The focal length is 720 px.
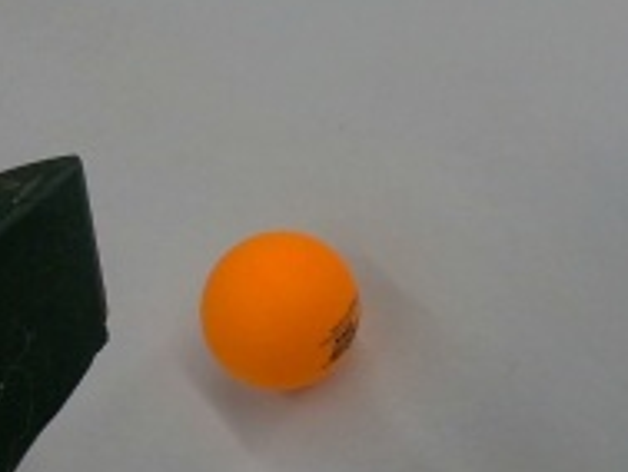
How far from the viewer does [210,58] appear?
27.3 cm

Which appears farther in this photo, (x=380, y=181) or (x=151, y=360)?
(x=380, y=181)

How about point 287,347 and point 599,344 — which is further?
point 599,344

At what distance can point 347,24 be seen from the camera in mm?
277

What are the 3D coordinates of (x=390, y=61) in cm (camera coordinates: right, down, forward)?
(2.9, -6.5, 26.4)

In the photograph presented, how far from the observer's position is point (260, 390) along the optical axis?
19.9cm

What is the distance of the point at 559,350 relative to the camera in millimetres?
196

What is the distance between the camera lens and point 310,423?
193 millimetres

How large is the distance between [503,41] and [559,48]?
21 mm

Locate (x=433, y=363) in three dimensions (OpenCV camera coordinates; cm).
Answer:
(3.3, 3.5, 19.8)

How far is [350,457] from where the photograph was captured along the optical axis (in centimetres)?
18.7

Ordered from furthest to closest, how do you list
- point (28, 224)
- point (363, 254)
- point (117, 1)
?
point (117, 1), point (363, 254), point (28, 224)

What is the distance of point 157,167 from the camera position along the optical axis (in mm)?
246

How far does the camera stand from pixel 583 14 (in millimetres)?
269

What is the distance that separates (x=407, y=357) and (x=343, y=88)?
0.347 feet

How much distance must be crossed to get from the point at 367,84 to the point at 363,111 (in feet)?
0.04

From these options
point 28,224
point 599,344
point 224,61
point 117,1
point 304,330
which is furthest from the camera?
point 117,1

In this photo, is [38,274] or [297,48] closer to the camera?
[38,274]

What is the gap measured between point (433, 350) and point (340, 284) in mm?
38

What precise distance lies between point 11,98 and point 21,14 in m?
0.05

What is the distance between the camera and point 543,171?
0.23 m

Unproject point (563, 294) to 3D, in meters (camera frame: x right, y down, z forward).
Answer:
(0.073, 0.017, 0.205)

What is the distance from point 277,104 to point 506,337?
11.6 centimetres
